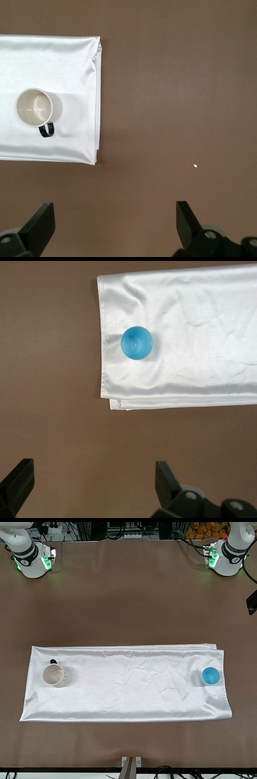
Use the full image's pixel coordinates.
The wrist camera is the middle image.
In the left-right direction, how far is the blue cup at (x=137, y=343) from the fingers?
A) 2.9 inches to the right
B) 2.9 inches to the left
Answer: A) 2.9 inches to the right
What advance is still needed to bring the fingertips level with the blue cup at (x=137, y=343)?
A) 12.4 inches
B) 23.3 inches
Answer: A) 12.4 inches
Find how much the blue cup at (x=137, y=343) is above or below the end effector axis, per the wrist camera.
A) 5.7 inches down
B) 5.7 inches up
Answer: B) 5.7 inches up
